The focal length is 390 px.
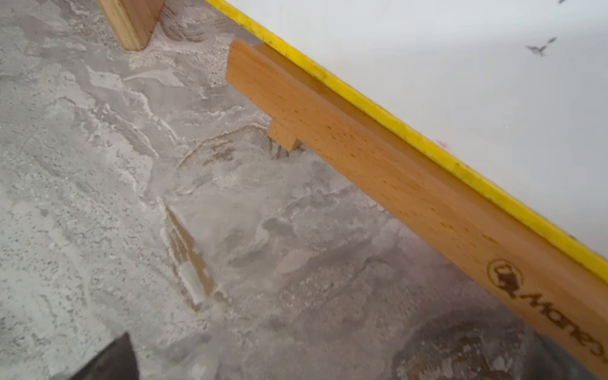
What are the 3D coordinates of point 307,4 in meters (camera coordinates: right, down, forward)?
(0.002, -0.073, 0.159)

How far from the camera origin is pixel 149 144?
0.22 meters

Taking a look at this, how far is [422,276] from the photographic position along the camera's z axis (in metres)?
0.18

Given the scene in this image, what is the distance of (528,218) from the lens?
5.06 inches

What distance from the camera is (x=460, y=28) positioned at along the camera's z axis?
122 mm

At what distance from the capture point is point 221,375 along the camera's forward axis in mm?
165

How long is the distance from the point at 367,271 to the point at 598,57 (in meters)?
0.12

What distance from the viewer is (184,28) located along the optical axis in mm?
265

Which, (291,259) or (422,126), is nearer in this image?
(422,126)

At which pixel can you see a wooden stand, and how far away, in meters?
(432, 193), 0.128 meters

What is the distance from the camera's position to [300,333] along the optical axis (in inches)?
6.69

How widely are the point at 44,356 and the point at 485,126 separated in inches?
7.44

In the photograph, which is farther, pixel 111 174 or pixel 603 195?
pixel 111 174

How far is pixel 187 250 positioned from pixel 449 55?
0.14 m

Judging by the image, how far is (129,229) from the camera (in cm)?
19.7

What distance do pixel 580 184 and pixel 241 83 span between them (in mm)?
130

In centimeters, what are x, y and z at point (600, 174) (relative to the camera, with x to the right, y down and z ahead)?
(8.7, -0.4, 11.1)

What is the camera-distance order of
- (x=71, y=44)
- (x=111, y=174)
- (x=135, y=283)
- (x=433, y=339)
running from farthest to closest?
(x=71, y=44), (x=111, y=174), (x=135, y=283), (x=433, y=339)
